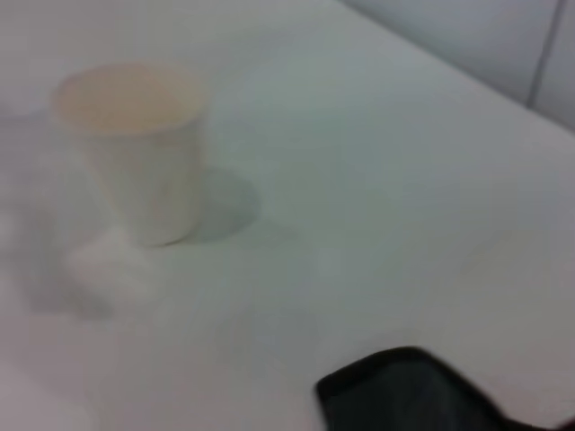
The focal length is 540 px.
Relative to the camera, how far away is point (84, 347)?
26.2 centimetres

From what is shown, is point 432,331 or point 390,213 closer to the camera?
point 432,331

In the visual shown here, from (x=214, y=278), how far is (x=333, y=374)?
8.6 centimetres

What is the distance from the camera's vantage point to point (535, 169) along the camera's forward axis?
37.4cm

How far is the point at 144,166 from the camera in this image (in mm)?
260

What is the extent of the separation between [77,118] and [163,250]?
0.085 m

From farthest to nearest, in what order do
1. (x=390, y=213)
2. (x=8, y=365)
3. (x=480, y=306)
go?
1. (x=390, y=213)
2. (x=480, y=306)
3. (x=8, y=365)

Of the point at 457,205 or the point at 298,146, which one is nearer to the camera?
the point at 457,205

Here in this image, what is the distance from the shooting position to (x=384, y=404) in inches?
9.29

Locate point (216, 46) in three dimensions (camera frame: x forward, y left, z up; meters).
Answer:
(0.504, 0.071, 0.158)

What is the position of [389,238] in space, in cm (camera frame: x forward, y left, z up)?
(32.1, -5.7, -1.2)

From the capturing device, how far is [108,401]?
0.793ft

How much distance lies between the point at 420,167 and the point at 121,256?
203 millimetres

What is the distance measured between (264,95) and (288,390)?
0.860 feet

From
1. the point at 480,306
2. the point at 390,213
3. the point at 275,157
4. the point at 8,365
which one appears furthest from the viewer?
the point at 275,157

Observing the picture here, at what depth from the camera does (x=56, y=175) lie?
14.11 inches

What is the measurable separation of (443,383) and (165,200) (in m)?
0.162

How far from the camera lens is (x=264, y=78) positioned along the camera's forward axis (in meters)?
0.460

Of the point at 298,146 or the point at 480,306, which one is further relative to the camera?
the point at 298,146

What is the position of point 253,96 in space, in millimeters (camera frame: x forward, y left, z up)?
(438, 32, 97)

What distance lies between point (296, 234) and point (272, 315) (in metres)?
0.061

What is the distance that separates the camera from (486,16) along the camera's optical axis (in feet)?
1.442

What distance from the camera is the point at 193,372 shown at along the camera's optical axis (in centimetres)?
25.3
